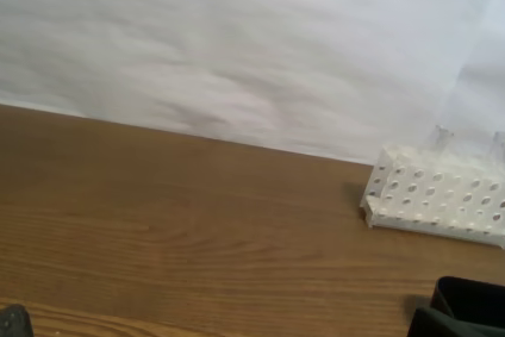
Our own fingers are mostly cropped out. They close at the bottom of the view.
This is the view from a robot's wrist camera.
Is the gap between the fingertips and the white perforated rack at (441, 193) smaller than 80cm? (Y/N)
Y
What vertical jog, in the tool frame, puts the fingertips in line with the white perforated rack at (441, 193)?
down by 13.0cm
